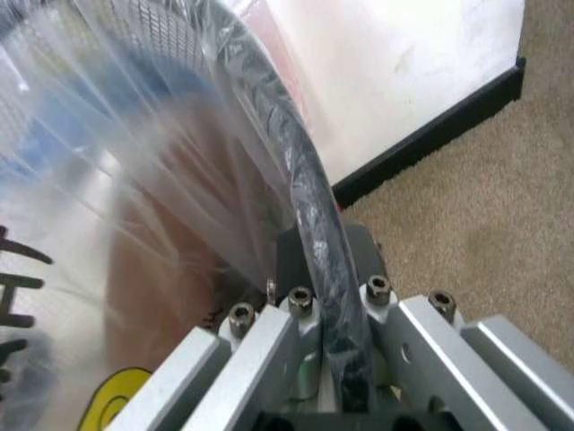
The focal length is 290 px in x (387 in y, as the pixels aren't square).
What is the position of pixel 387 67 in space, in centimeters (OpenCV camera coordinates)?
(14.1, -15.4, 39.7)

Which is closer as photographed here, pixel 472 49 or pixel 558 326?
pixel 558 326

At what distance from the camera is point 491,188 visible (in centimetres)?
43.9

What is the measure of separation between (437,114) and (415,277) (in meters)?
0.200

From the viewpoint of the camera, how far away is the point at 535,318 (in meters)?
0.352

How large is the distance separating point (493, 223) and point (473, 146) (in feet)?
0.359

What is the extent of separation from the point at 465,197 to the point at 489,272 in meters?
0.097

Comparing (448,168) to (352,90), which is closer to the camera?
(352,90)

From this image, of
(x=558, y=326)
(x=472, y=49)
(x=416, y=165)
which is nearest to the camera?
(x=558, y=326)

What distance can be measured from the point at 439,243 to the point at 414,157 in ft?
0.396

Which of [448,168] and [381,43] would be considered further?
[448,168]

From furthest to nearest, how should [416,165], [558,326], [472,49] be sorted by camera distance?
[416,165] > [472,49] > [558,326]

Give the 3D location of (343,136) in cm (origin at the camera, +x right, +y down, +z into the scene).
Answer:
(9.0, -9.4, 44.3)

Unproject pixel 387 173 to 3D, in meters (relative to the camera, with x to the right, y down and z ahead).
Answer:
(0.174, -0.057, 0.497)

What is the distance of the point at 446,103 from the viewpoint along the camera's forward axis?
0.459m

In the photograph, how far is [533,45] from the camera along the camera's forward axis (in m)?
0.511

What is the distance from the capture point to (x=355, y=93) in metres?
0.407

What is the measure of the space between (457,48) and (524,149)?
0.162 metres

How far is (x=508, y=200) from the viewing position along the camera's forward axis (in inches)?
16.63

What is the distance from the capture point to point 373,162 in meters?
0.483

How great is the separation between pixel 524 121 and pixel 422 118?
6.38 inches

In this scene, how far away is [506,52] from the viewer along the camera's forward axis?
43.5cm

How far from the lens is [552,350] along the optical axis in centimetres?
33.4
